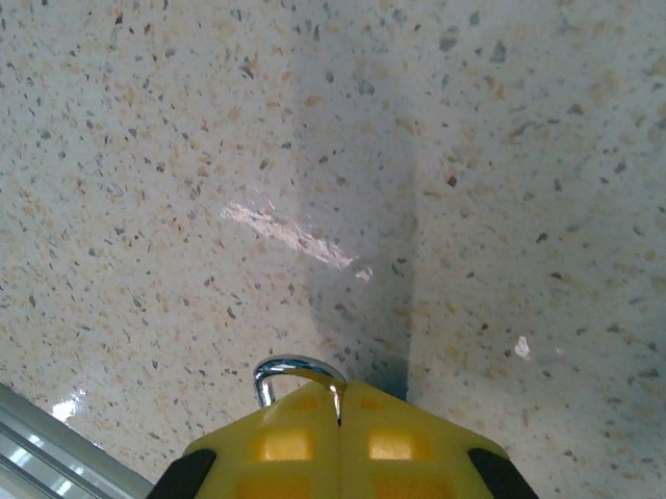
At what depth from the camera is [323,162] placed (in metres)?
0.097

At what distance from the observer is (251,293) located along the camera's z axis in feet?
0.391

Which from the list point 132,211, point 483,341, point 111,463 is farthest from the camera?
point 111,463

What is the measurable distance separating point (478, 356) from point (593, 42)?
69 millimetres

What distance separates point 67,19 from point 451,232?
0.117 meters

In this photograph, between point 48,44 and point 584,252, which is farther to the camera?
point 48,44

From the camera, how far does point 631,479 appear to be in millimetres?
96

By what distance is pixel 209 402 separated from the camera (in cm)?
14.3

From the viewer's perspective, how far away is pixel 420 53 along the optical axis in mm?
81

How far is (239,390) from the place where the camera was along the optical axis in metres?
0.135

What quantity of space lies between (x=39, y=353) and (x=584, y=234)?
0.679 feet

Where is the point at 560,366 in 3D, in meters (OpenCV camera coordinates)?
(0.052, 0.026, 0.093)

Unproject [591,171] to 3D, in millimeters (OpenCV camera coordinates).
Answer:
(49, -16, 78)

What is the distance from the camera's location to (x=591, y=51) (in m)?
0.071

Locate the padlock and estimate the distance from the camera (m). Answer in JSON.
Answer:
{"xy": [298, 366], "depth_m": 0.107}

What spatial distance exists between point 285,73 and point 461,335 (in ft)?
0.245

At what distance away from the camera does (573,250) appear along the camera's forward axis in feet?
0.274

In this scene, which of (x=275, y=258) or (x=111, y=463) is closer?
(x=275, y=258)
